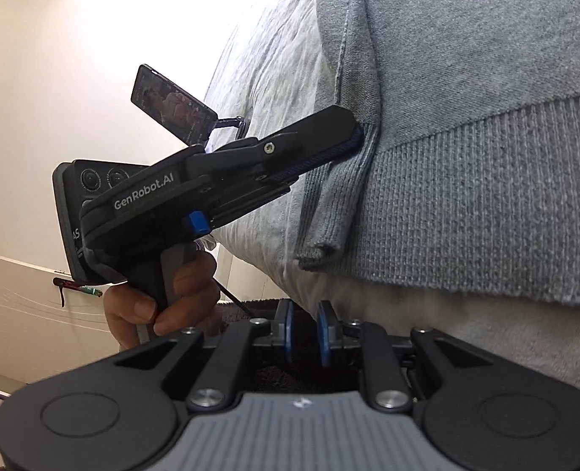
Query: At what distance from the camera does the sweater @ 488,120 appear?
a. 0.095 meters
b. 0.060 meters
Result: a
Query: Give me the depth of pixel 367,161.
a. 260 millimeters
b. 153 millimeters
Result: b
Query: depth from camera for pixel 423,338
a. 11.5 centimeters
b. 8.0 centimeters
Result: b
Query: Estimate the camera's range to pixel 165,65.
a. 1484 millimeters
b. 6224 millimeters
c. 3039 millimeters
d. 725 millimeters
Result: a
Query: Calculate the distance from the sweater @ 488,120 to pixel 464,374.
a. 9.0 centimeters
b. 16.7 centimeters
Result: a
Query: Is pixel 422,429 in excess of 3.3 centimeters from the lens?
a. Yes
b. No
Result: a
